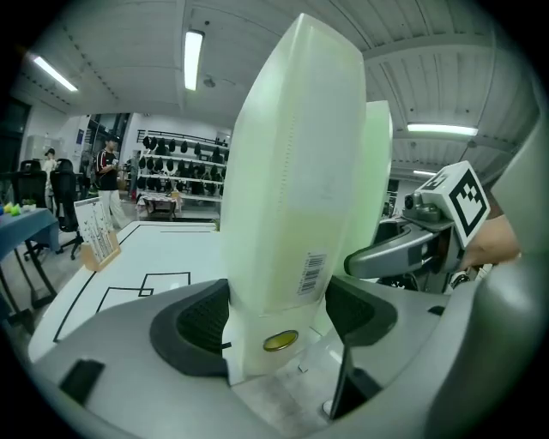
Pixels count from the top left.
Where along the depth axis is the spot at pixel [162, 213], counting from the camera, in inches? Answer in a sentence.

The spot at pixel [162, 213] appears at a camera distance of 81.5 inches.

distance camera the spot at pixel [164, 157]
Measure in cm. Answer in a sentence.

The distance from the camera to the spot at pixel [164, 157] is 206.5 centimetres.

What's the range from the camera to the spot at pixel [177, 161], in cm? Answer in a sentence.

Looking through the camera, the spot at pixel [177, 161] is about 228.9 centimetres away.

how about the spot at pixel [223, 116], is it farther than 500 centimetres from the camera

No

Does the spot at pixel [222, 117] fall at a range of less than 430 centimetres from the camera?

Yes

